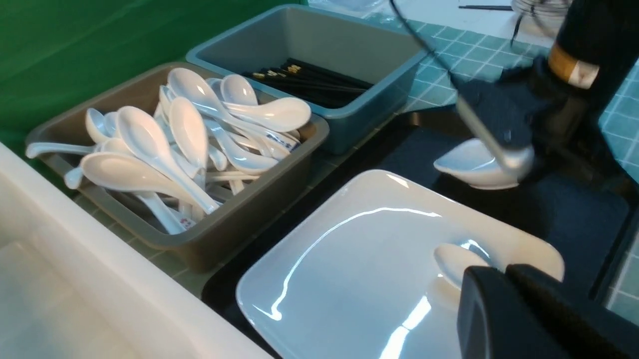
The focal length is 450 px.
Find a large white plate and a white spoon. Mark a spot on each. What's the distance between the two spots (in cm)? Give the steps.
Large white plate: pixel (359, 269), depth: about 44.3 cm
White spoon: pixel (457, 259), depth: about 43.6 cm
Gap in the image plane: about 9.4 cm
Depth gap = 44.3 - 43.6 = 0.7 cm
Total distance = sqrt(gap in the image plane^2 + depth gap^2) = sqrt(9.4^2 + 0.7^2) = 9.4 cm
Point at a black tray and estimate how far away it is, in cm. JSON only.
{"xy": [574, 219], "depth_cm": 47.3}
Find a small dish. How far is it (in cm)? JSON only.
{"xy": [467, 167], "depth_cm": 47.5}
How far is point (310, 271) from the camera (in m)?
0.443
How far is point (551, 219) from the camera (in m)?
0.475
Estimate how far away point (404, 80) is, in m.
0.607
